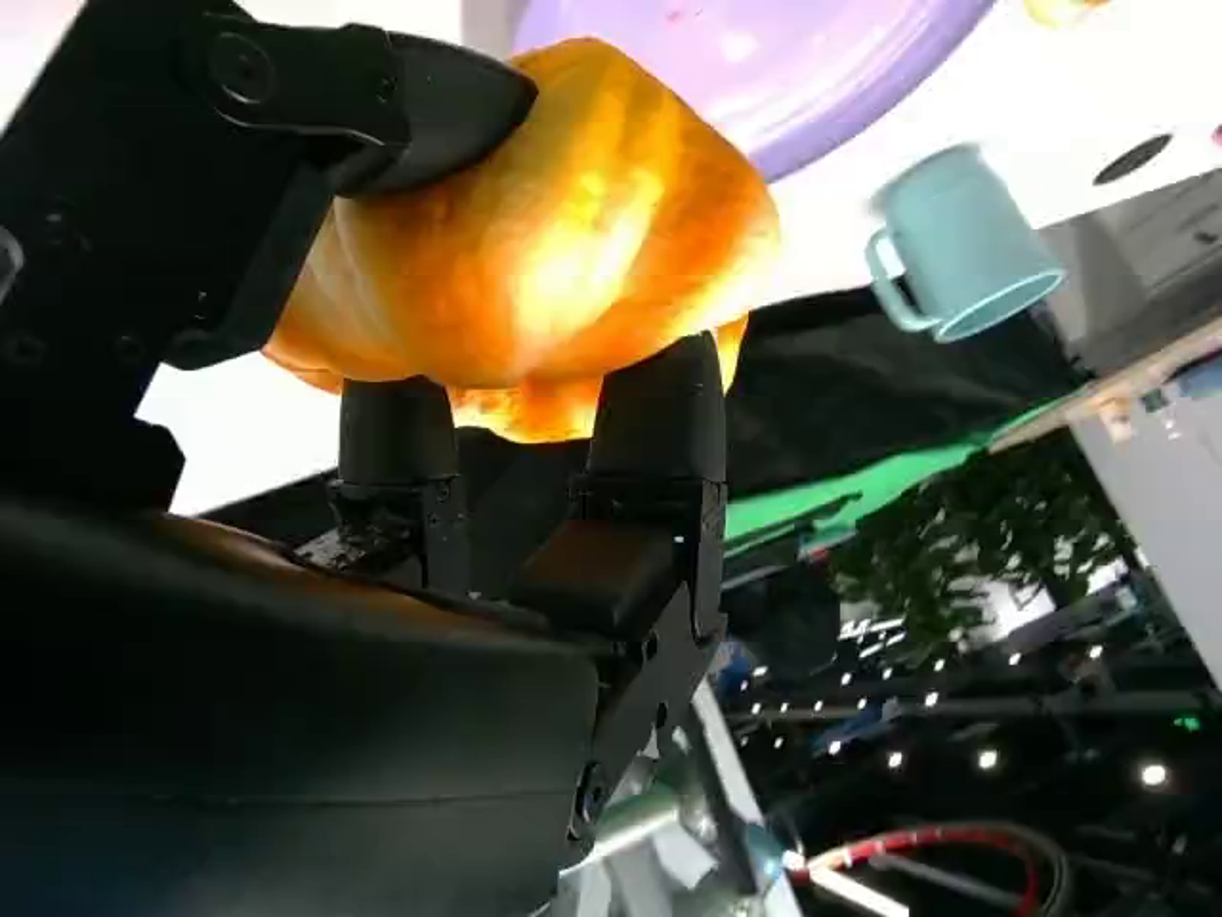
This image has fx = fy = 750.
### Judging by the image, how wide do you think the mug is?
I'd put it at 91 mm.

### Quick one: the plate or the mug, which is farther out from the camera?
It would be the mug.

